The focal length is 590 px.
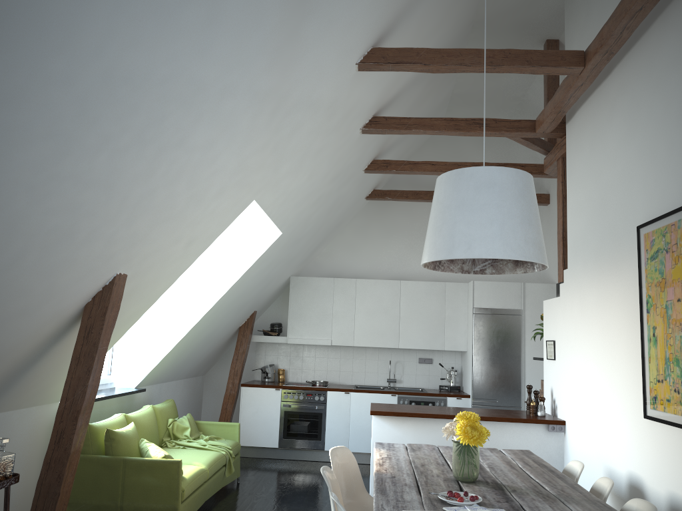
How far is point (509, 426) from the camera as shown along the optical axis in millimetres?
5148

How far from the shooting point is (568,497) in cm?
295

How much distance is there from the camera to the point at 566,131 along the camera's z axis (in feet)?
17.5

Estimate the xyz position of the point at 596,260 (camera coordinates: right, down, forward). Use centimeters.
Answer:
(195, 4, 450)

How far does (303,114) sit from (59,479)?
2.80 metres

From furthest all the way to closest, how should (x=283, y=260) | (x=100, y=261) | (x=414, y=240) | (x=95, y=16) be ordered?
(x=414, y=240) → (x=283, y=260) → (x=100, y=261) → (x=95, y=16)

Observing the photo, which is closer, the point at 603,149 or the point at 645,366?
the point at 645,366

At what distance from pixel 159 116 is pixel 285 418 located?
17.9ft

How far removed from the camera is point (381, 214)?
858 centimetres

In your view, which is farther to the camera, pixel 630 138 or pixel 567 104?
pixel 567 104

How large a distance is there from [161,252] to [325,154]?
1907mm

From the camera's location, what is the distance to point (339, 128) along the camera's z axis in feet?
16.6

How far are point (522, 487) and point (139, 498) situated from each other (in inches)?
106

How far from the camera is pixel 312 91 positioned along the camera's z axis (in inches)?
158

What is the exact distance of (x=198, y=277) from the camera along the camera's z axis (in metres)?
6.07

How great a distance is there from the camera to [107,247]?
333 cm

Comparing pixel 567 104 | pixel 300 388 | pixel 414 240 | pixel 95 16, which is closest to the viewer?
pixel 95 16

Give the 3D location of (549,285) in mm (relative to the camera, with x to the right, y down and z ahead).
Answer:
(2663, 388, 7558)

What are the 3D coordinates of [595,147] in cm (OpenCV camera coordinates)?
(199, -85, 461)

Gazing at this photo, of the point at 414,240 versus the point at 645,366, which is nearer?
the point at 645,366

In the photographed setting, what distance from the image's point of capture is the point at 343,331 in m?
7.90

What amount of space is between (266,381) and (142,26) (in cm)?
639

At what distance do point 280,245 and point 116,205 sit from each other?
131 inches
